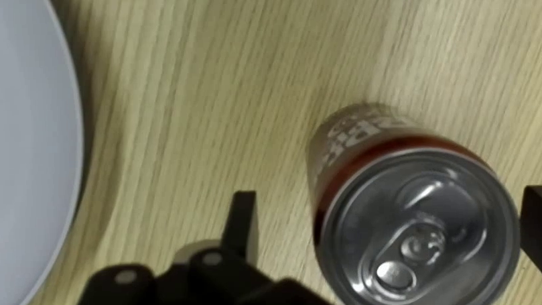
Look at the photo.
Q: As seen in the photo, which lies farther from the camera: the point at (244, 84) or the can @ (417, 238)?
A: point at (244, 84)
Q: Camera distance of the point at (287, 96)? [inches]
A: 9.0
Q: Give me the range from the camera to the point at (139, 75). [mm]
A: 229
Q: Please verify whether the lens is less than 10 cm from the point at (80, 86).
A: No.
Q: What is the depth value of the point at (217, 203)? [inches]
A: 9.4
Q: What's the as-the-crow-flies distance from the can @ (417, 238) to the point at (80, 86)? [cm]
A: 17.1
